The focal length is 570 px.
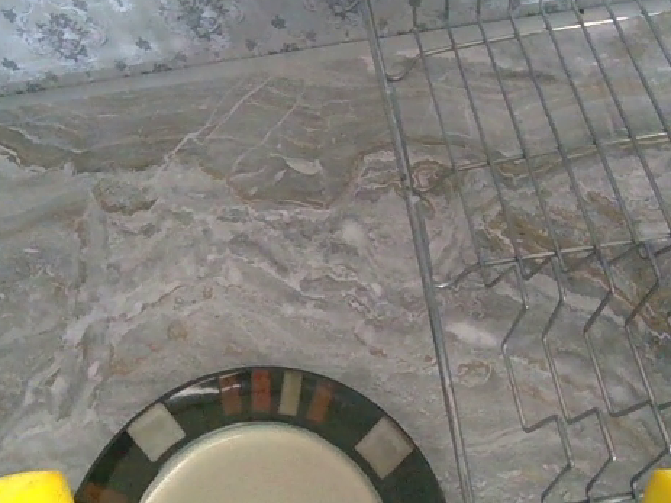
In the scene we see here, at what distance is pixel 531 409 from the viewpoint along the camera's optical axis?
1.141 feet

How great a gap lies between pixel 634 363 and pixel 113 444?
1.075 feet

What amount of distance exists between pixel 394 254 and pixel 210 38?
25.4cm

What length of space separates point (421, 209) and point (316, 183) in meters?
0.082

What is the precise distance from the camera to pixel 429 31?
0.494 metres

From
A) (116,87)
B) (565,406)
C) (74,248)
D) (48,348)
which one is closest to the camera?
(565,406)

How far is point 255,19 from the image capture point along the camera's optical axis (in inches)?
19.14

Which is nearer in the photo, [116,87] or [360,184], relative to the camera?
[360,184]

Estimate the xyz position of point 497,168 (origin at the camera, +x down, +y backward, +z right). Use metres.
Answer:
(-0.061, -0.427, 0.121)

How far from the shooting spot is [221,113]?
0.474 m

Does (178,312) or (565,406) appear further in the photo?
(178,312)

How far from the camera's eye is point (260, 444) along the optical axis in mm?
342

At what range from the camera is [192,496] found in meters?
0.333

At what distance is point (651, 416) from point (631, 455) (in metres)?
0.029

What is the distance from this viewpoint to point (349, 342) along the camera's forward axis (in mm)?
378

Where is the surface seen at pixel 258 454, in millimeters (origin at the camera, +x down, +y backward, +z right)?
(123, -340, -47)

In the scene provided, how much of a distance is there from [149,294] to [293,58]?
0.765 feet

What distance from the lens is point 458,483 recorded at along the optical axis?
13.08 inches

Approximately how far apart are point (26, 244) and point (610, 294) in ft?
1.389

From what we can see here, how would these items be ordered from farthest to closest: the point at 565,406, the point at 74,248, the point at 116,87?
the point at 116,87 → the point at 74,248 → the point at 565,406

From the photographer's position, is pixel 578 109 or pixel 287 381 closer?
pixel 287 381

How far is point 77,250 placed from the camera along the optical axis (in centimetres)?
43.0

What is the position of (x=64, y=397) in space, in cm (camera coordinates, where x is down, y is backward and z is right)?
(9.9, -37.9, -18.3)
